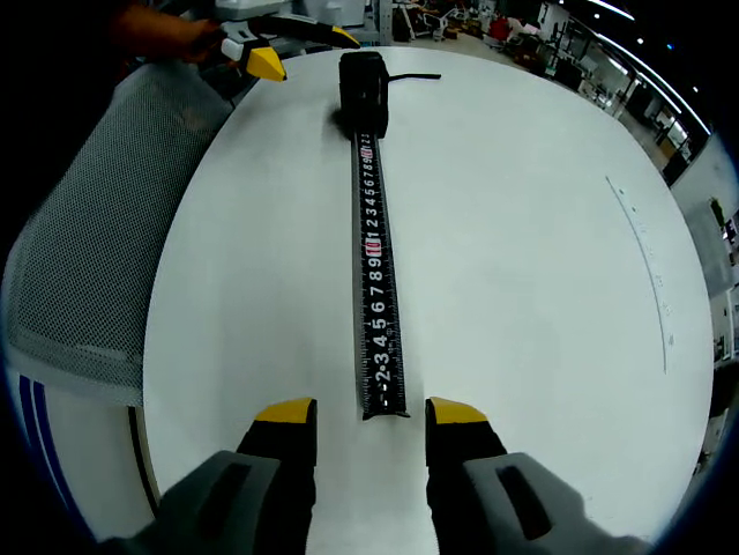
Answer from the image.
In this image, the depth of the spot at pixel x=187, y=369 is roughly 14cm.
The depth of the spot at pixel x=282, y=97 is 27cm.
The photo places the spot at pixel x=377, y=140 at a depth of 20cm.
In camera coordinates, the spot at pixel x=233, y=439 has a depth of 12cm.
